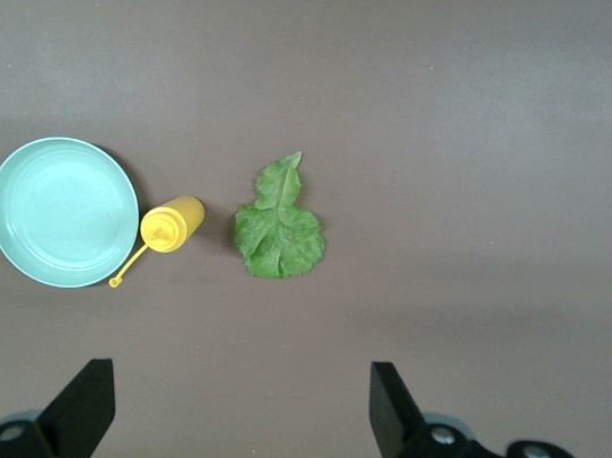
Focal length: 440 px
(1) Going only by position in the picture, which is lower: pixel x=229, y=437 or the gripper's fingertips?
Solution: pixel x=229, y=437
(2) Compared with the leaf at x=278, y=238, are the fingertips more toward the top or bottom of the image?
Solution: bottom
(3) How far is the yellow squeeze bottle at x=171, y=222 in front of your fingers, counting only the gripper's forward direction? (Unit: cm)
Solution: 27.8
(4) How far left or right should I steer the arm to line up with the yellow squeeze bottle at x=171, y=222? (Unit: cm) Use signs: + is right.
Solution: -9.0
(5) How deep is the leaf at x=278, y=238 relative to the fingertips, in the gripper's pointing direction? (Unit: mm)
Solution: 414
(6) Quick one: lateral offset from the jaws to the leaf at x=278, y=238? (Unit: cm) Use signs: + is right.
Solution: 1.9
